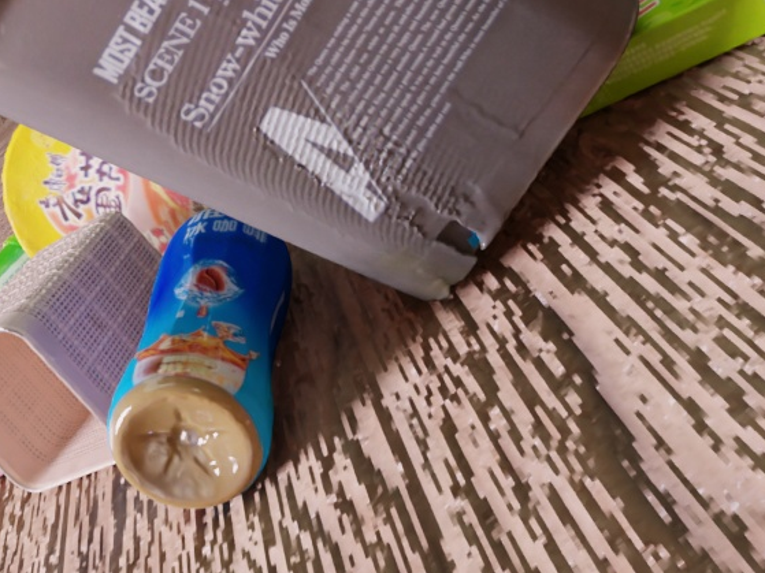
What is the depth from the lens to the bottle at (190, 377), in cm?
57.7
